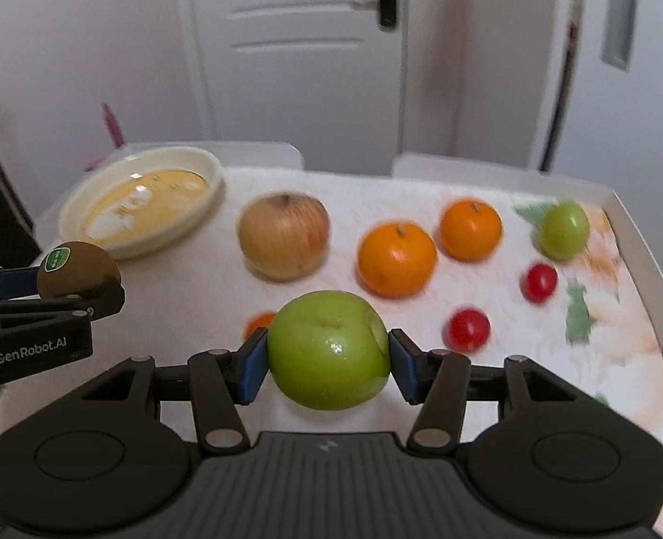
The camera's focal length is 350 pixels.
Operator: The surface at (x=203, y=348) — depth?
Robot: Depth: 24.1 cm.
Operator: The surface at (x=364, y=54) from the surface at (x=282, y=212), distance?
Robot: Around 102.8 cm, point to point.
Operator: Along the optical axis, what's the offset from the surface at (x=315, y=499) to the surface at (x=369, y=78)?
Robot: Close to 103.0 cm.
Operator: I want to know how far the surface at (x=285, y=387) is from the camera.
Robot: Around 12.1 cm.
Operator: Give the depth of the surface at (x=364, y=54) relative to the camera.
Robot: The camera is 101.7 cm from the surface at (x=364, y=54).
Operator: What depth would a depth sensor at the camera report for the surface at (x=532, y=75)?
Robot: The depth is 35.8 cm.
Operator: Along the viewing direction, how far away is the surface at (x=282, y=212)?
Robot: Approximately 25.1 cm.
